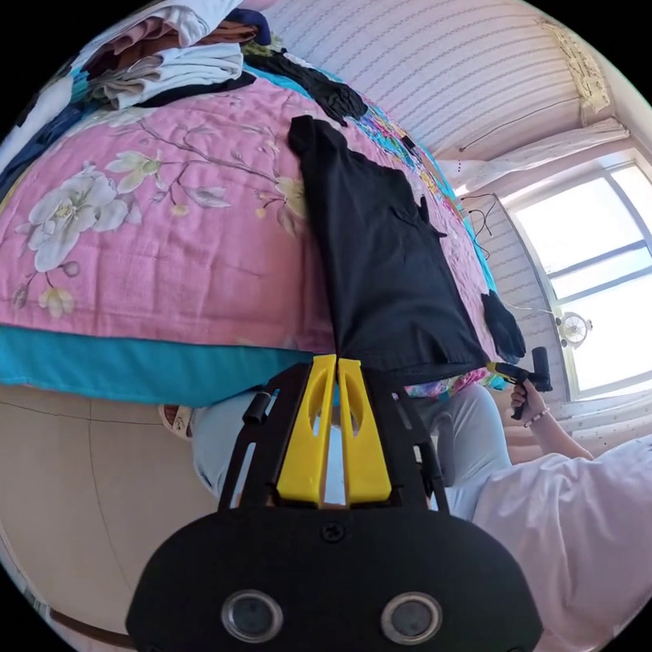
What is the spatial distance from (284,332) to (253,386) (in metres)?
0.070

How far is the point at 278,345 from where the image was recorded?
249 millimetres

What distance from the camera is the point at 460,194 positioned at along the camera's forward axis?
1.839 meters

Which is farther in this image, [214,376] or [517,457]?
[517,457]

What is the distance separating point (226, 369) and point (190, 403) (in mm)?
61

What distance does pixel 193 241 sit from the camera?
0.675ft

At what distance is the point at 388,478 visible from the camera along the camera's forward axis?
57mm

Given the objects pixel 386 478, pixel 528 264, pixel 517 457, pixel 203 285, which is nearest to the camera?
pixel 386 478

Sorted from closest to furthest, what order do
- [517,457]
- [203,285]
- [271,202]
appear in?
[203,285] → [271,202] → [517,457]

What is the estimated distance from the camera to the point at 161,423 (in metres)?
0.524

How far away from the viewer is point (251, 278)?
0.239m

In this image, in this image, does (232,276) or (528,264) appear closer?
(232,276)

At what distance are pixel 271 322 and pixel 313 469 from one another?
200 mm

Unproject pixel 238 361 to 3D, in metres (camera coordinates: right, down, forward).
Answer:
(-0.093, 0.036, 0.227)

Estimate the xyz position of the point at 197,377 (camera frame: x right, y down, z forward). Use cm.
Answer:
(-13.4, 4.9, 20.7)

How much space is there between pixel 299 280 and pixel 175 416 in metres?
0.520

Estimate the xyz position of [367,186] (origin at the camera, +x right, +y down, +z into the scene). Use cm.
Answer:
(7.9, -29.3, 41.8)

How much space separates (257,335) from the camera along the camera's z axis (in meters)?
0.236

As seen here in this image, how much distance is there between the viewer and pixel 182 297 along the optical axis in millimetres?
193

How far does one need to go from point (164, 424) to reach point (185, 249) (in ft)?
1.928

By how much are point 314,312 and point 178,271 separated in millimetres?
162

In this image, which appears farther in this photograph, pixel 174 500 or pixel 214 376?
pixel 174 500

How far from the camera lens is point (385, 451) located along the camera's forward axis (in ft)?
0.216
